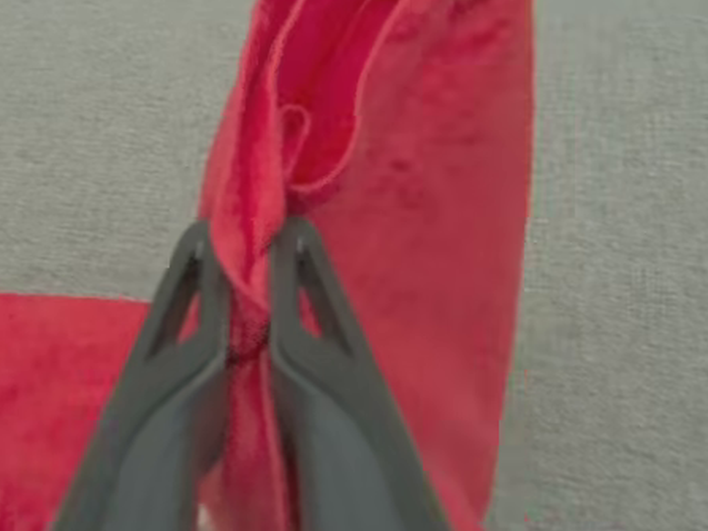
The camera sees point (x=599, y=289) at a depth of 0.277m.
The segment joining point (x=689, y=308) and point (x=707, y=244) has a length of 0.028m.
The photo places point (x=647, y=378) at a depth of 0.260m.
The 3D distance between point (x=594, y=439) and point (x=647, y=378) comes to 0.027m.
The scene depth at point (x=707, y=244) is 0.289m.
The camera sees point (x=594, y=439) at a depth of 0.249m.
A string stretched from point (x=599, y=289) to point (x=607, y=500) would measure 0.069m.
